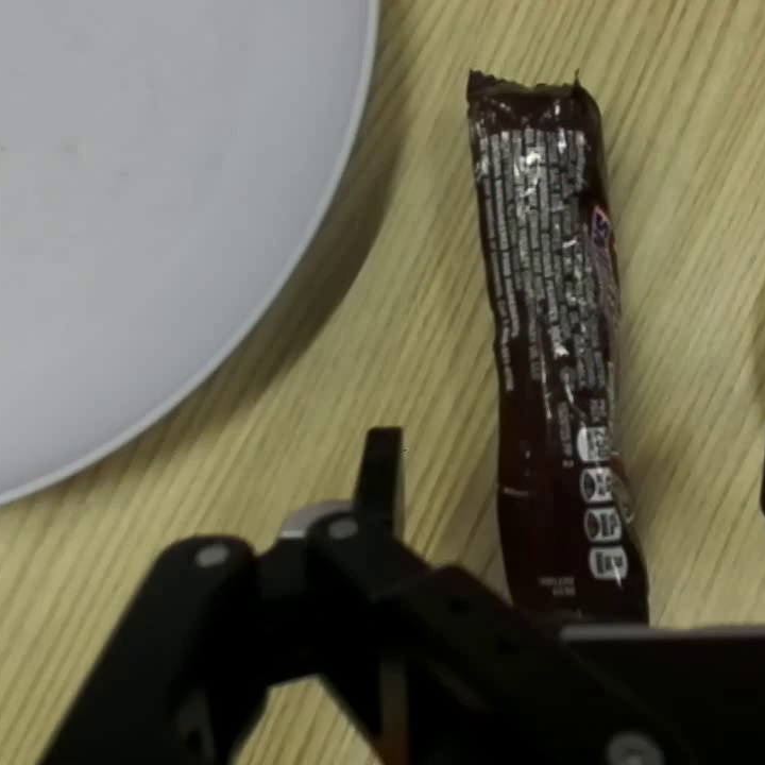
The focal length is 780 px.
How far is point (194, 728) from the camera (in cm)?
8.6
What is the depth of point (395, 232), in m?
0.200
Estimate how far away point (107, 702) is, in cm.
8.6
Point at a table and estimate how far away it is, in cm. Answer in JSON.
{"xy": [699, 267], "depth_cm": 19.9}
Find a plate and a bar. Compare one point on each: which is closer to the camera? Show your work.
Plate: pixel (41, 233), depth ≈ 20.1 cm
Bar: pixel (558, 346), depth ≈ 16.9 cm
Depths: 16.9 < 20.1
Closer: bar
